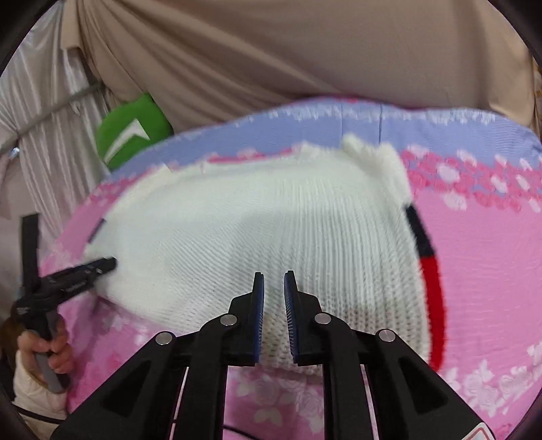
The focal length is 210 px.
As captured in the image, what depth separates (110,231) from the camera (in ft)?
0.879

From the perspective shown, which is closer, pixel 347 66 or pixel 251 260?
pixel 251 260

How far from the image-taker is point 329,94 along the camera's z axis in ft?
1.594

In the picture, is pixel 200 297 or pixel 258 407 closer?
pixel 258 407

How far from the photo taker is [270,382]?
0.417 ft

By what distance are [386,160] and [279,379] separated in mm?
234

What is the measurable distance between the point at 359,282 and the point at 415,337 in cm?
5.6

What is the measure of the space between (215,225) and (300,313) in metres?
0.154

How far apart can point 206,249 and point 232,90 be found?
581 mm

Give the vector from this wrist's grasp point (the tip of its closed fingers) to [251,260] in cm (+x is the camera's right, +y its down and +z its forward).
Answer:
(-1.8, -0.8, 4.4)

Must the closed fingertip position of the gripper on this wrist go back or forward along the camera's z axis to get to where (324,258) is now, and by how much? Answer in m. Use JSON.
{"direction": "forward", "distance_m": 0.024}

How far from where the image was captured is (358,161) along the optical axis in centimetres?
22.6

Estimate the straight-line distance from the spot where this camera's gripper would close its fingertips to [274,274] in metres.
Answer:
0.028

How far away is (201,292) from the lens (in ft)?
0.555

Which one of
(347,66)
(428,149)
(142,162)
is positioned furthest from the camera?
(142,162)

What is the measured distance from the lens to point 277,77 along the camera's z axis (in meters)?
0.475

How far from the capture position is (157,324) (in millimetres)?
165

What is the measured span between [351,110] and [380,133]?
0.465 ft

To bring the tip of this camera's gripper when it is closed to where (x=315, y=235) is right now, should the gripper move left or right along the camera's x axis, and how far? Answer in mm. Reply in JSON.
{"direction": "right", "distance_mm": 35}

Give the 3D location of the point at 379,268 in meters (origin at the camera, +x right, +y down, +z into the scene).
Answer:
(0.076, 0.030, 0.132)

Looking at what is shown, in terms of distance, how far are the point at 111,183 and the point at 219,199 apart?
26.12 inches

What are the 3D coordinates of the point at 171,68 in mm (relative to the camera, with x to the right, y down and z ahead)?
(-335, -530, 495)

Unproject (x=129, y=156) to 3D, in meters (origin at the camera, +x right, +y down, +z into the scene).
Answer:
(-0.585, -0.289, 0.689)

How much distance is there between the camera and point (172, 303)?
0.170m

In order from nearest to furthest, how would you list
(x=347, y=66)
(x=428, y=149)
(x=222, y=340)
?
(x=222, y=340), (x=428, y=149), (x=347, y=66)

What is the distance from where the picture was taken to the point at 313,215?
0.186 m
